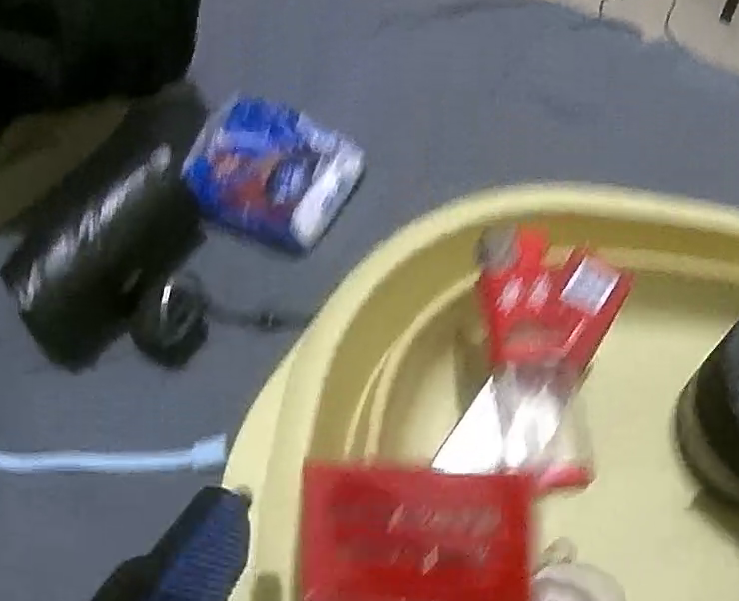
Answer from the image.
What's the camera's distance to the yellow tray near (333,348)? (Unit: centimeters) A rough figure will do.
I'd say 20 cm.
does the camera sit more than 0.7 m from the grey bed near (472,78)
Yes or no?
No.
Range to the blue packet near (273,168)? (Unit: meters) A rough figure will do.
0.27 m from the camera.
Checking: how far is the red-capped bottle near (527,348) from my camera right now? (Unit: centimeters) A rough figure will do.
The camera is 18 cm from the red-capped bottle near (527,348).
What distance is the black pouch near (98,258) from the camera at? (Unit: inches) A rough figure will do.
It's 9 in away.
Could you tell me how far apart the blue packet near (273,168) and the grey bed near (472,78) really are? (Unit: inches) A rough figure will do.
roughly 5 in
